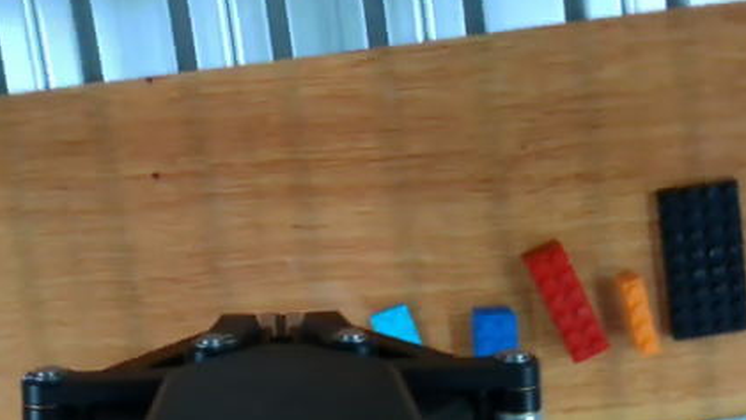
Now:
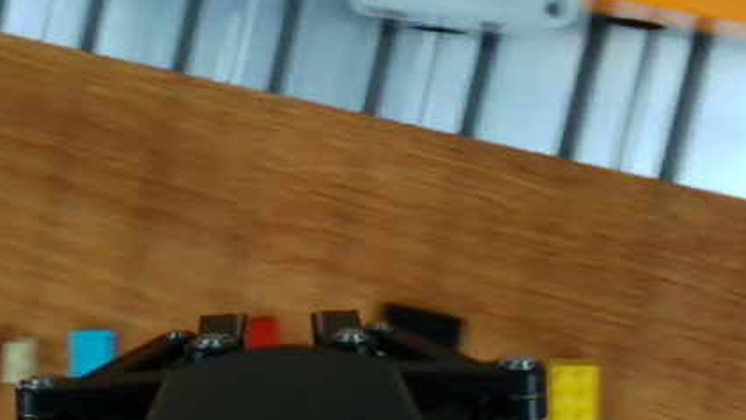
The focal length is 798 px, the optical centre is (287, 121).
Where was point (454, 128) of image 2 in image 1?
[664, 3]
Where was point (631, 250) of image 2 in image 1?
out of view
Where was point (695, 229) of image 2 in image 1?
out of view
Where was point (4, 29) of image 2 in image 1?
[200, 66]
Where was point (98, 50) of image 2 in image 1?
[295, 54]
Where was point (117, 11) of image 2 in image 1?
[300, 9]
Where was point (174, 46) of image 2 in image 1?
[364, 21]
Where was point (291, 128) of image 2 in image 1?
[506, 59]
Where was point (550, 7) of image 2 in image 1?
out of view
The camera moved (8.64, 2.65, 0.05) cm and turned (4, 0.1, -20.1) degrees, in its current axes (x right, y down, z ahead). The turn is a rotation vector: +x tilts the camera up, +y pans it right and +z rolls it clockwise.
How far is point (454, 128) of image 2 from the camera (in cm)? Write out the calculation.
Match in image 1: (664, 3)
Lens distortion: small
With the camera's turn undone = (664, 3) rotated by (-4, -0.1, 20.1) degrees = (669, 194)
Parallax in x = 669 - 454 = 215 px
Pixels from centre = 669 - 287 = 382 px
Depth = (focal length * move right - pixels from centre * move ahead) / parallax = (798 * 8.64 - 382 * 0.05) / 215 = (6894.72 - 19.1) / 215 = 6875.62 / 215 = 32.0 cm
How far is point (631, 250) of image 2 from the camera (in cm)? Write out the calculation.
Match in image 1: out of view, so can't triangulate
Estimated depth: about 32.0 cm
